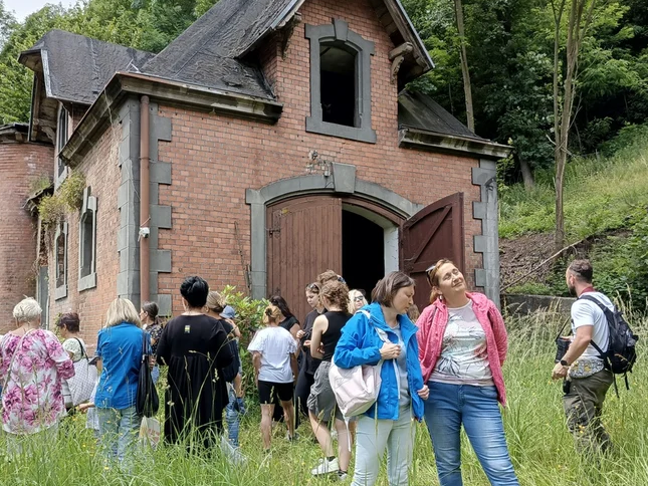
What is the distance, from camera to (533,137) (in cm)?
2408

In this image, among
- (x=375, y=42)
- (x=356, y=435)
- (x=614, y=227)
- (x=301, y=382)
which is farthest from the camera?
(x=614, y=227)

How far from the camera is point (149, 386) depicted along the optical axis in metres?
4.49

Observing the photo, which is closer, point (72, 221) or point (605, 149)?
point (72, 221)

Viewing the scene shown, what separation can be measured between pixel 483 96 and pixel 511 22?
288 centimetres

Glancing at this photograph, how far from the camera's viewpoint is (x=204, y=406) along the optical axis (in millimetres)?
4384

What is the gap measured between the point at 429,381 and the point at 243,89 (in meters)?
7.03

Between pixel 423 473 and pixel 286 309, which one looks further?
pixel 286 309

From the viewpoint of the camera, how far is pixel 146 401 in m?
4.42

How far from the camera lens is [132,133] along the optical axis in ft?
27.8

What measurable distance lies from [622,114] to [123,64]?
20945 millimetres

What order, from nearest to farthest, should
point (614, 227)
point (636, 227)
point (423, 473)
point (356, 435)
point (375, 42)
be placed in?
point (356, 435), point (423, 473), point (375, 42), point (636, 227), point (614, 227)

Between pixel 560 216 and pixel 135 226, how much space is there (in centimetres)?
1134

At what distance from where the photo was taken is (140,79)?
8434 mm

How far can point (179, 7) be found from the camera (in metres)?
30.3

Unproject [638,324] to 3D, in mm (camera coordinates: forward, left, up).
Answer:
(8313, -4338, -1145)

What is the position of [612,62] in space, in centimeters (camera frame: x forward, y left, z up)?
(2437, -1129, 701)

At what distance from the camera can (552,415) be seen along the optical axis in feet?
18.5

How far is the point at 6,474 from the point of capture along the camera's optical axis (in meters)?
2.93

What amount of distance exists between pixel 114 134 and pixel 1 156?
37.4 ft

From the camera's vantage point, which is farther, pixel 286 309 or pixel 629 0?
pixel 629 0

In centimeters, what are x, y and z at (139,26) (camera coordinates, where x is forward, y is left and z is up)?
(2906, 885, 1028)

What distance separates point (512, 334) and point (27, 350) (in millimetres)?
7088
